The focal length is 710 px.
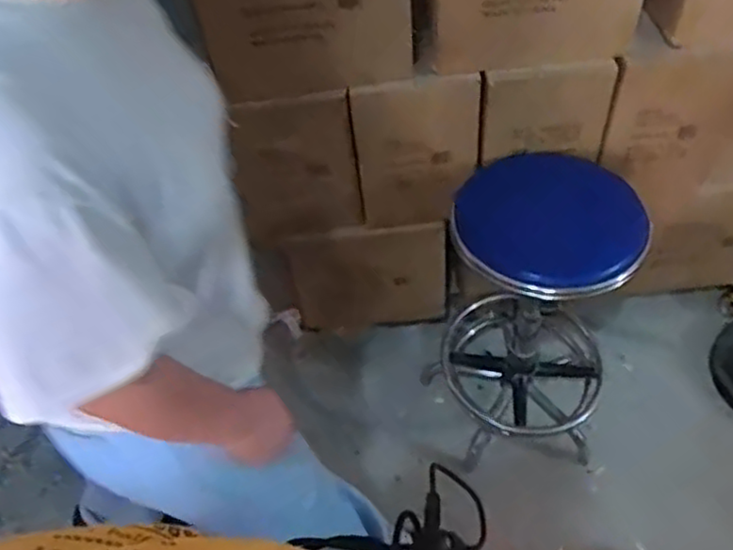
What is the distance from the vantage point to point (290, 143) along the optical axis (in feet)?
3.964

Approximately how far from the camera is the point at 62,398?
57.2 centimetres

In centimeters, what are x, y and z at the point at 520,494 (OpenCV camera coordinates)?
(32.2, 46.0, 147.8)

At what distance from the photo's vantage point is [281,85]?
1.349 meters

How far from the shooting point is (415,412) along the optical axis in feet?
5.089

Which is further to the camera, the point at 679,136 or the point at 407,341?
the point at 407,341

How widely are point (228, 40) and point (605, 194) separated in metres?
0.687

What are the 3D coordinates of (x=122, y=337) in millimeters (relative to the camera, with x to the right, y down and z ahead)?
(-195, 50, 567)

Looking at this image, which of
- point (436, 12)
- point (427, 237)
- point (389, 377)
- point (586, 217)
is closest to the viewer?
point (436, 12)

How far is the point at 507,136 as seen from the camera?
1258mm

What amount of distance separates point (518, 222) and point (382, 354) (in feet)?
1.829

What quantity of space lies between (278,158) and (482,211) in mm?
363

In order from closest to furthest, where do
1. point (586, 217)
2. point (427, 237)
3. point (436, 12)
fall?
1. point (436, 12)
2. point (586, 217)
3. point (427, 237)

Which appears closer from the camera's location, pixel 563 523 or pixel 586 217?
pixel 586 217

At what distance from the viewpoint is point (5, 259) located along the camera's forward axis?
0.515 m

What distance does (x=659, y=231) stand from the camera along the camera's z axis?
54.99 inches

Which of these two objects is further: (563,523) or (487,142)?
(563,523)

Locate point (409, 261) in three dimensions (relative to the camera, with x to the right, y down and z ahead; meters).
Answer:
(0.088, -0.028, 1.458)

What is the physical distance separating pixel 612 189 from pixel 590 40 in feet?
0.822

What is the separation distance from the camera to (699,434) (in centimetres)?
145.4

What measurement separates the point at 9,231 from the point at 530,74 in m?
0.901

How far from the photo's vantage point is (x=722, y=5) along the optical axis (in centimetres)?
110.5

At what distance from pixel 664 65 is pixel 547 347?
0.670 m
